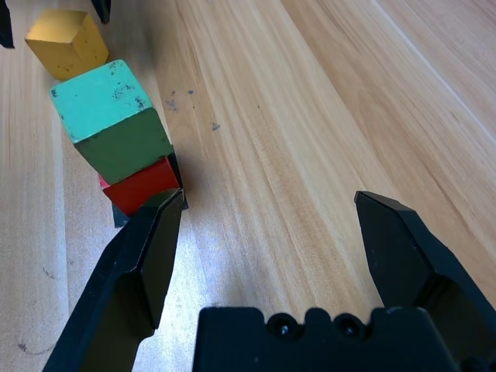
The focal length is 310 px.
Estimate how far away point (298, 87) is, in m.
0.258
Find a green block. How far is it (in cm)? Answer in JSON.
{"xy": [109, 116], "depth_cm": 14.2}
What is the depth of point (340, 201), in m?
0.205
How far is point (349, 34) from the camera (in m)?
0.290
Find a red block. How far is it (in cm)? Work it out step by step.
Pixel: (129, 193)
Endpoints: (108, 197), (176, 179)
Apparent size = √((176 − 108)² + (197 − 179)²) = 70 px
Real size ≈ 4.1 cm
Distance = focal length × real size / apparent size = 310 × 4.1 / 70 = 18.2 cm
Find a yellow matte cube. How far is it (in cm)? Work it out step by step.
Pixel: (64, 39)
Endpoints: (36, 54), (96, 27)
Apparent size = √((96 − 36)² + (54 − 27)²) = 66 px
Real size ≈ 5.3 cm
Distance = focal length × real size / apparent size = 310 × 5.3 / 66 = 24.9 cm
